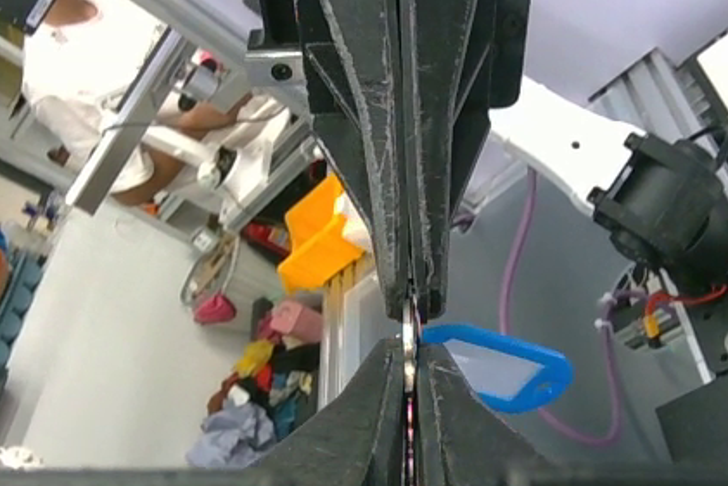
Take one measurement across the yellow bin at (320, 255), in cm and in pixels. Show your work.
Physical size ≈ 13.4 cm
Edge pixels: (300, 201), (327, 280)
Size in the image = √((327 - 300)² + (280 - 201)²) = 83 px
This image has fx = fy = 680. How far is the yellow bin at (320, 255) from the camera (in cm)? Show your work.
Depth = focal length × physical size / size in the image = 680 × 13.4 / 83 = 109.8 cm
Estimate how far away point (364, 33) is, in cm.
13.8
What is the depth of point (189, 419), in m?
2.519
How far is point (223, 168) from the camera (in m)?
1.417
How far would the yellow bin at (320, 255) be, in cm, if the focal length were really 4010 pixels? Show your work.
Depth = focal length × physical size / size in the image = 4010 × 13.4 / 83 = 647.4 cm
